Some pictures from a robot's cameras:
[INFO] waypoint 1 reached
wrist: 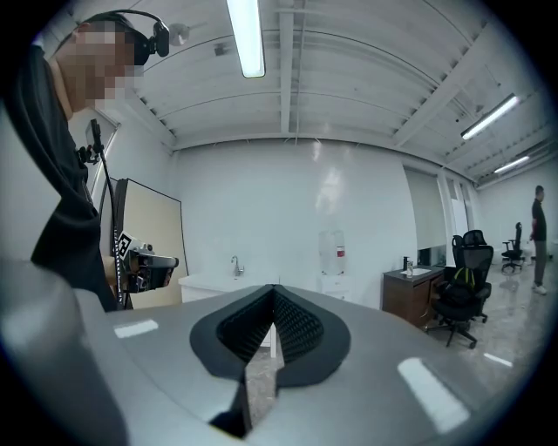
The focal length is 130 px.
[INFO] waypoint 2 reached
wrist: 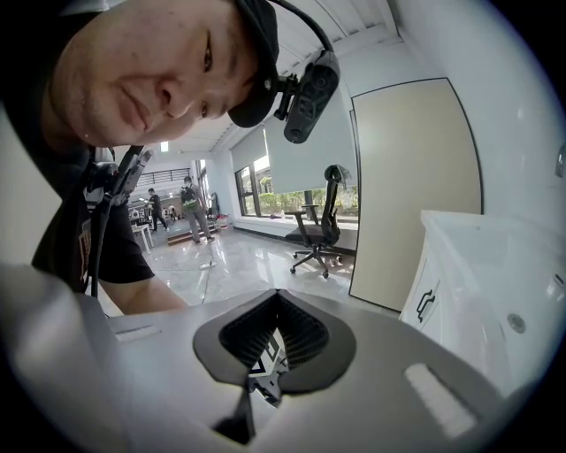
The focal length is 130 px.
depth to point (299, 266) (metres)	1.79
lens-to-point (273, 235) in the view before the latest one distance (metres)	1.67
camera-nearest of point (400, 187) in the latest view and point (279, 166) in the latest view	point (400, 187) in the latest view
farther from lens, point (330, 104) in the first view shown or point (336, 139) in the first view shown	point (336, 139) in the first view shown
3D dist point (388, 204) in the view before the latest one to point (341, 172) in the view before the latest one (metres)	0.91
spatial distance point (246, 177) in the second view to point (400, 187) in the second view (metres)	3.81
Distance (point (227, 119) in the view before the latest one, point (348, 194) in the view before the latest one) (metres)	2.10
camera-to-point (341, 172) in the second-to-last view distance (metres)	1.77
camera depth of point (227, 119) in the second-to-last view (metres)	1.63
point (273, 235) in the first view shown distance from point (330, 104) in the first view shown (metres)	1.92
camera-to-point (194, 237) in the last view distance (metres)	3.43
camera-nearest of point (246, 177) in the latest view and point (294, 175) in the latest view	point (294, 175) in the latest view
